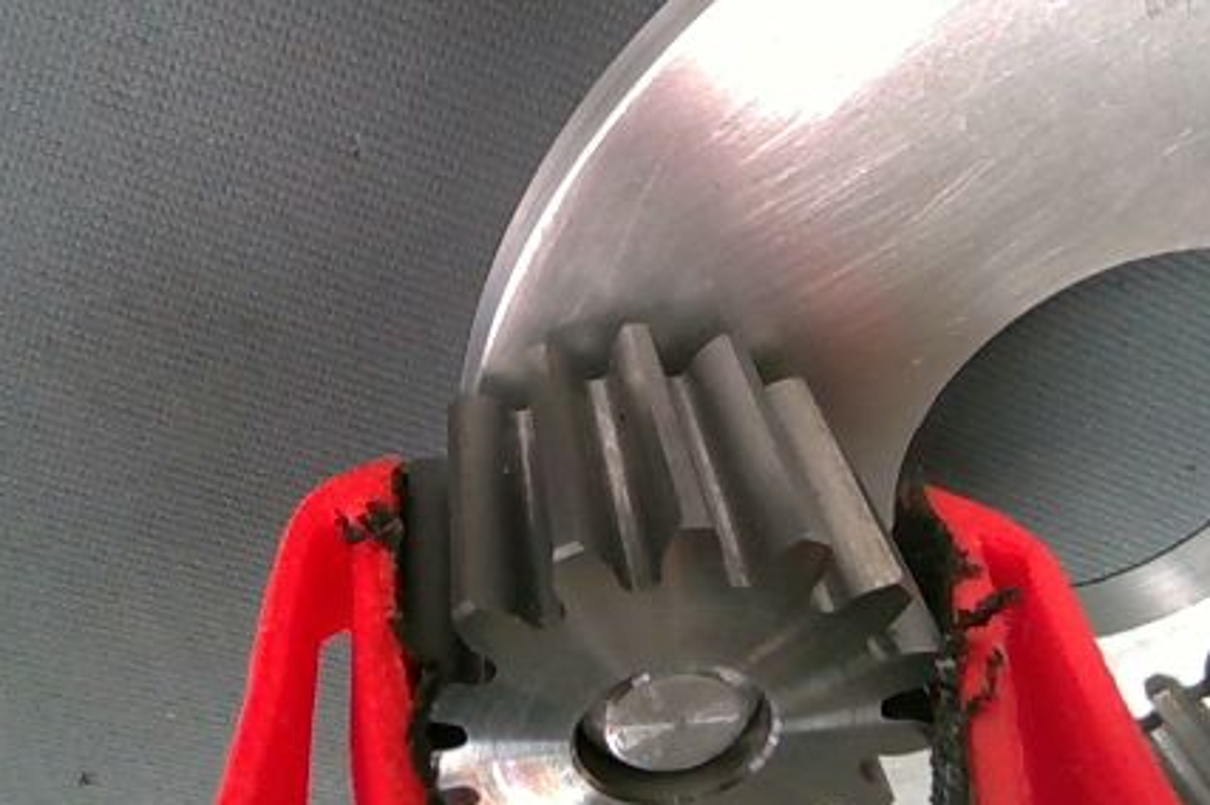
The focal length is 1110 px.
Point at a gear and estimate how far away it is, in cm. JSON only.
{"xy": [690, 608], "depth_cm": 7.9}
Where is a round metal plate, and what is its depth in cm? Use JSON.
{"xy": [1055, 41], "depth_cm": 9.0}
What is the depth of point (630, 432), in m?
0.088
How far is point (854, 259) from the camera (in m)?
0.098
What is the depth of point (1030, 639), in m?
0.077
